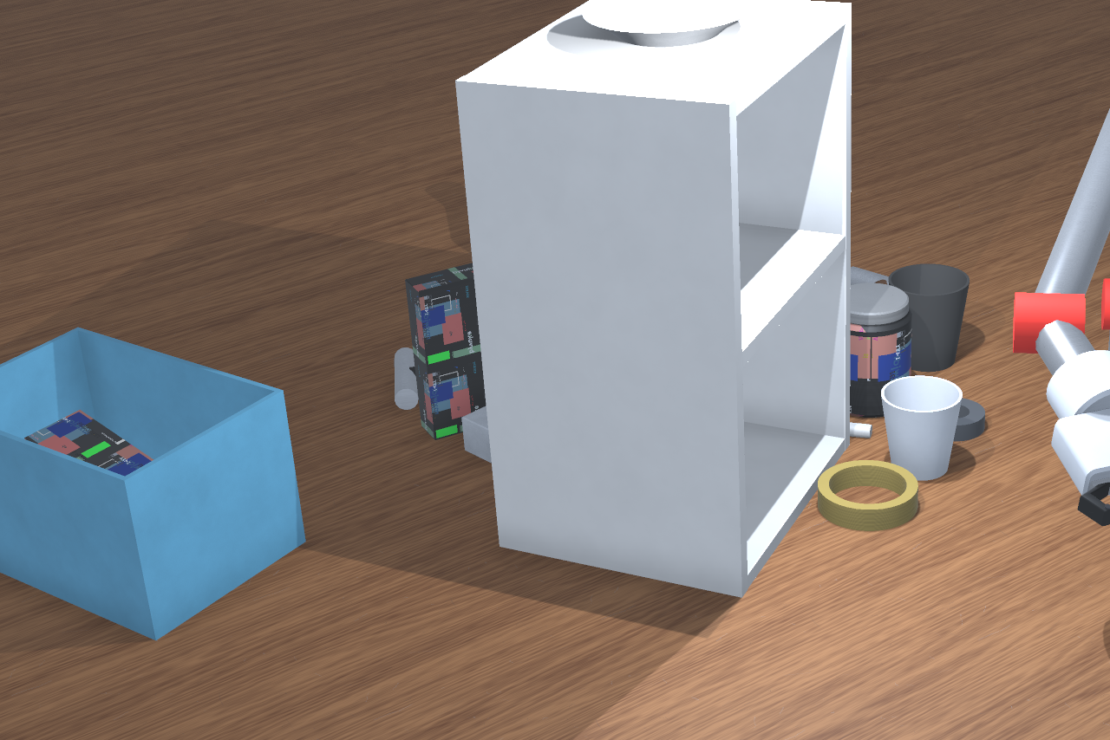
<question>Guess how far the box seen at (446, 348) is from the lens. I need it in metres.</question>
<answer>1.95 m</answer>
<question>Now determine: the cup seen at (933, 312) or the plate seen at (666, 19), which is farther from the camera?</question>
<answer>The cup</answer>
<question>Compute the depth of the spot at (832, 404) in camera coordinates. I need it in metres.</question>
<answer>1.89 m</answer>
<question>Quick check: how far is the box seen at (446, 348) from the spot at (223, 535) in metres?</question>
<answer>0.35 m</answer>
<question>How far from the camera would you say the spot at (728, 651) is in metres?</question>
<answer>1.60 m</answer>
